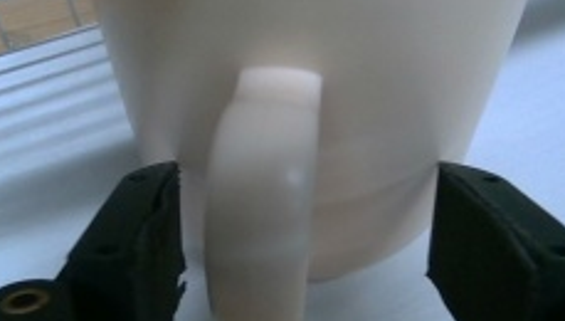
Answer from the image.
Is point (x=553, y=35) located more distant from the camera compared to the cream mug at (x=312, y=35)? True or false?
True.
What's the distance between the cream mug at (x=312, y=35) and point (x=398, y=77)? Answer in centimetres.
Roughly 2.2 centimetres.
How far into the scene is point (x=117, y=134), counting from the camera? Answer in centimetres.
Roughly 15.9 centimetres.
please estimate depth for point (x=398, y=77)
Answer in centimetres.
Roughly 8.8 centimetres.
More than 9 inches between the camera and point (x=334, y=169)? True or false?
False.
